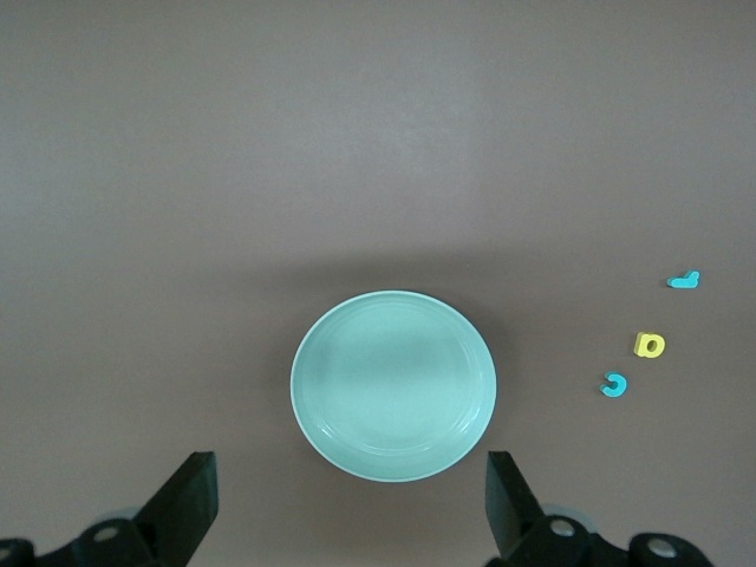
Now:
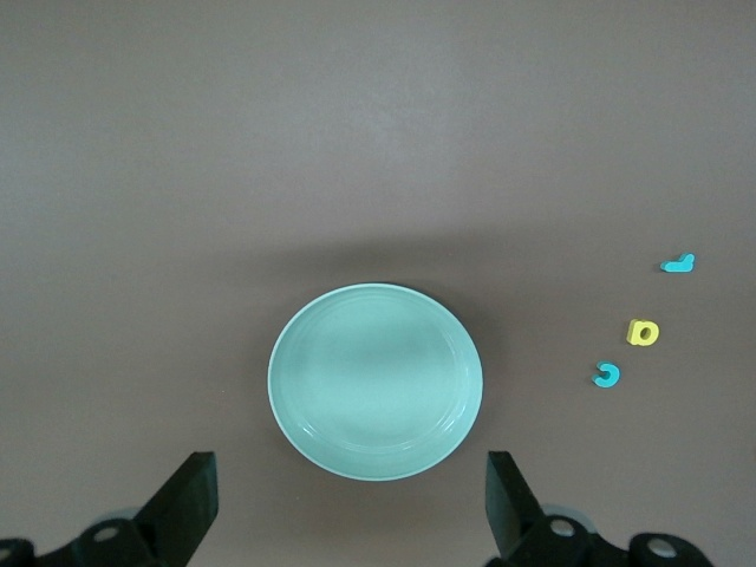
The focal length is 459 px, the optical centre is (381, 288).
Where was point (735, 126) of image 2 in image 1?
[738, 152]
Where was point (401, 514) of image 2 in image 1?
[413, 517]
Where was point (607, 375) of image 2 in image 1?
[615, 385]
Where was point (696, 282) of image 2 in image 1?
[700, 298]
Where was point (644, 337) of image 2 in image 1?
[650, 349]
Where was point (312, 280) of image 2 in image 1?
[336, 287]
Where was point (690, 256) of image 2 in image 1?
[695, 274]
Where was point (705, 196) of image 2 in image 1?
[710, 217]
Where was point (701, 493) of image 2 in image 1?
[703, 502]
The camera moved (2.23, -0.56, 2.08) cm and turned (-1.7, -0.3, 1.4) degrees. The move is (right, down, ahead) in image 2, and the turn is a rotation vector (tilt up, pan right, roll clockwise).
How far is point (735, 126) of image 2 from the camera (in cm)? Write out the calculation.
Match in image 1: (738, 152)
Lens distortion: small
Without the rotation = (738, 152) rotated by (1.7, 0.3, -1.4) degrees = (742, 128)
Parallax in x = 742 - 735 = 7 px, too small to triangulate
Depth: about 38.9 cm
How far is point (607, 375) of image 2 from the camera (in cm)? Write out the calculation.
Match in image 1: (615, 385)
Lens distortion: small
Without the rotation = (615, 385) rotated by (1.7, 0.3, -1.4) degrees = (619, 365)
Parallax in x = 619 - 607 = 12 px
Pixels from centre = 619 - 381 = 238 px
Depth = (focal length * move right - pixels from centre * move ahead) / parallax = (459 * 2.23 - 238 * 2.08) / 12 = (1023.57 - 495.04) / 12 = 528.53 / 12 = 44.0 cm
